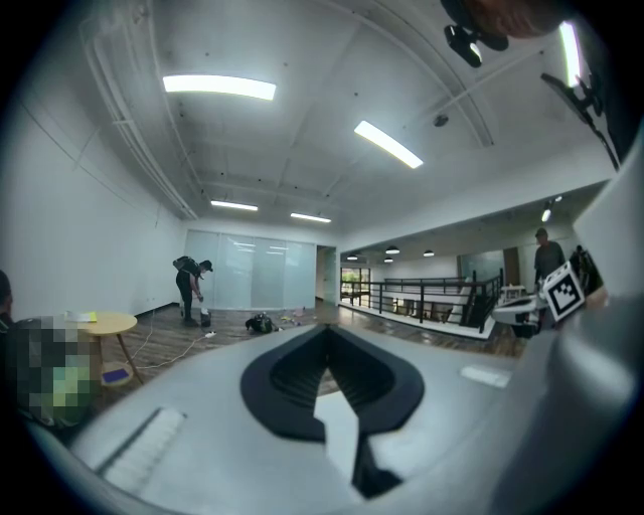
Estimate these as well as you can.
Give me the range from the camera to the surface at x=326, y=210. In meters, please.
5.02 meters
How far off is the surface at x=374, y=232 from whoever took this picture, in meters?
4.02 meters
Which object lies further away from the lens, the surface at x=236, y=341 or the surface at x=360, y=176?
the surface at x=360, y=176
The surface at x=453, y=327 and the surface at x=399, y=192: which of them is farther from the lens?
the surface at x=399, y=192
